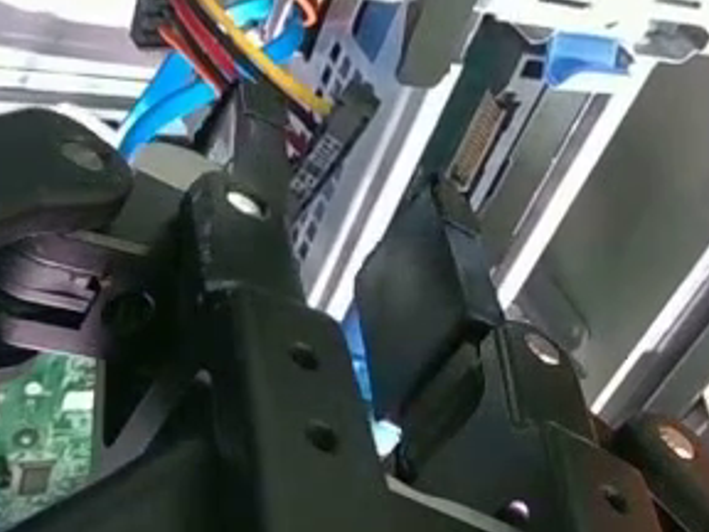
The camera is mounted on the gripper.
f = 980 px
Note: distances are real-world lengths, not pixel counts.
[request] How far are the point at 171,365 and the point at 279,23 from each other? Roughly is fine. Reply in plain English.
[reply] Around 15 cm, point to point.
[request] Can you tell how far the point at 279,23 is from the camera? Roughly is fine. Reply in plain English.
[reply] Roughly 24 cm from the viewpoint.
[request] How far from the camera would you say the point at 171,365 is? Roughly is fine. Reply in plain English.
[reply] 11 cm.
